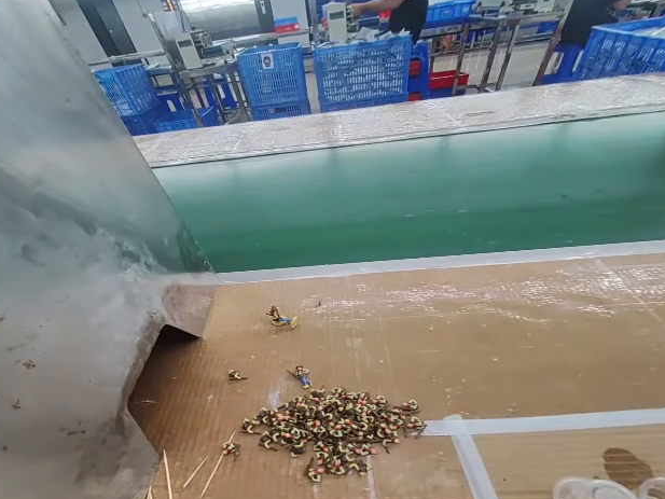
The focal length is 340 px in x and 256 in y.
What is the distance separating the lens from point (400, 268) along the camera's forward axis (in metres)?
0.45

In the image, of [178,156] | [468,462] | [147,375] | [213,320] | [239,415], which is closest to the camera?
[468,462]

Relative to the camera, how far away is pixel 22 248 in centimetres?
18.2

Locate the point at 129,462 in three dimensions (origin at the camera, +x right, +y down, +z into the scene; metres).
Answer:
(-0.149, 0.204, 0.205)

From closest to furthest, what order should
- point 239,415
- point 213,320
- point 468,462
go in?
1. point 468,462
2. point 239,415
3. point 213,320

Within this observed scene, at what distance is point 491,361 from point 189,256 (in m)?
0.34

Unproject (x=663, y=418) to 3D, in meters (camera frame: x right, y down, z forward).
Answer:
(0.258, 0.174, 0.254)

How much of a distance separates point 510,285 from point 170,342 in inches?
15.86

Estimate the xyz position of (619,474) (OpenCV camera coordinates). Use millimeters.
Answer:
(201, 207, 215)

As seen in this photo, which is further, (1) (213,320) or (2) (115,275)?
(1) (213,320)

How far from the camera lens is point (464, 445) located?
0.24 metres

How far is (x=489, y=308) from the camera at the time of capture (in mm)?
378

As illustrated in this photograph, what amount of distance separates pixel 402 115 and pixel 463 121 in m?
0.20

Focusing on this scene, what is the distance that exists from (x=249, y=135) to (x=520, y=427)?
3.714 feet

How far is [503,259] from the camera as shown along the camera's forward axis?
0.45 metres

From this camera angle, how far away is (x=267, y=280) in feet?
1.50

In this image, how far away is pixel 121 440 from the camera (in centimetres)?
20.4

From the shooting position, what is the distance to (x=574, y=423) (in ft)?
0.83

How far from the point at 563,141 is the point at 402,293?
25.10 inches

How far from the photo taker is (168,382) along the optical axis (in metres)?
0.31

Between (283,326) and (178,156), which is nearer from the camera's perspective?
(283,326)

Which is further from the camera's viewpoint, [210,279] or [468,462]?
[210,279]

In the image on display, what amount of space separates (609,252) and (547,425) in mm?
320
